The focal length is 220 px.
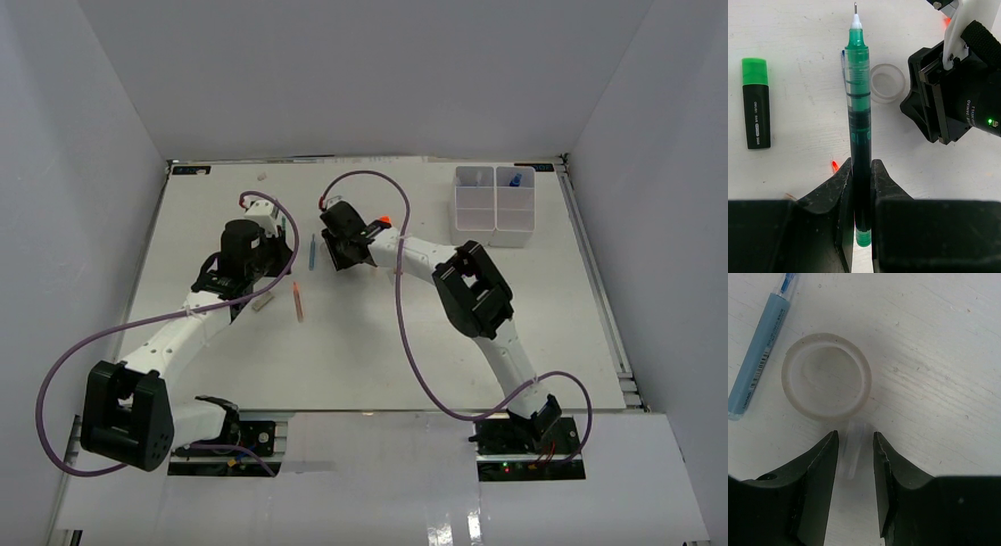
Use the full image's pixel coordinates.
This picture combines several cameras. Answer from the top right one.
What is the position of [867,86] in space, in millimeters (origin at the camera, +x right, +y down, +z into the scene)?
(1, -20, 89)

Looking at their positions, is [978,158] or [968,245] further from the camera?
[978,158]

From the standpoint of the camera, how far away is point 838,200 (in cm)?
8.0

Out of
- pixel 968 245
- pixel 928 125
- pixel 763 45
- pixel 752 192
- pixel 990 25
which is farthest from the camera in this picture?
pixel 763 45

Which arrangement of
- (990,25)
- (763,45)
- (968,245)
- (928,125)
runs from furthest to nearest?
(763,45), (928,125), (990,25), (968,245)

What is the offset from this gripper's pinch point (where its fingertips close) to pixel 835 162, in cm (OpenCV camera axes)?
(-3.6, 1.4, 12.6)

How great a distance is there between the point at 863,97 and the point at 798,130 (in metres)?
0.202

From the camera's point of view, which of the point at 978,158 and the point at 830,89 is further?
the point at 978,158

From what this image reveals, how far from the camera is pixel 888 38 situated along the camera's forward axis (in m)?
0.318

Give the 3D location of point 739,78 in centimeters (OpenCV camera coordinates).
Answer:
(-14.8, -6.9, 27.0)

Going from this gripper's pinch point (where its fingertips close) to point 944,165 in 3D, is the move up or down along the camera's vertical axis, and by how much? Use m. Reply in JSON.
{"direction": "down", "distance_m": 0.023}

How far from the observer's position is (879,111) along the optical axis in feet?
0.983

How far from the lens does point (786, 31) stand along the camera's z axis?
29.0 centimetres

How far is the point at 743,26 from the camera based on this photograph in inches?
11.01

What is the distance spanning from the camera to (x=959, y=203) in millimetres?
34

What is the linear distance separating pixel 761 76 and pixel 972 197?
0.318 metres

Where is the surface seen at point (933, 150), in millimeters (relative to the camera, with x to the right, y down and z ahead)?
(97, 19, 308)

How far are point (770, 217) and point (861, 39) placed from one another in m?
0.070

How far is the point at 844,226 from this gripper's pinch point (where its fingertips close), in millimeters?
78

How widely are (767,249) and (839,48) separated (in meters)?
0.302

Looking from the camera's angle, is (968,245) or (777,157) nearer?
(968,245)

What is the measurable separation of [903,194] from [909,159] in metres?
0.216

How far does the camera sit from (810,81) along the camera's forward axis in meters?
0.287

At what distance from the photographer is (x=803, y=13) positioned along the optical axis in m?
0.298

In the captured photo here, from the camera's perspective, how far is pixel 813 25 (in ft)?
0.979

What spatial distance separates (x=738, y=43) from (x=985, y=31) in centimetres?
27.0

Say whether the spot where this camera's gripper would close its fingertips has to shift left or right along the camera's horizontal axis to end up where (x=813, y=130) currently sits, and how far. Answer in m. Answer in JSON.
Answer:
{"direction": "left", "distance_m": 0.063}
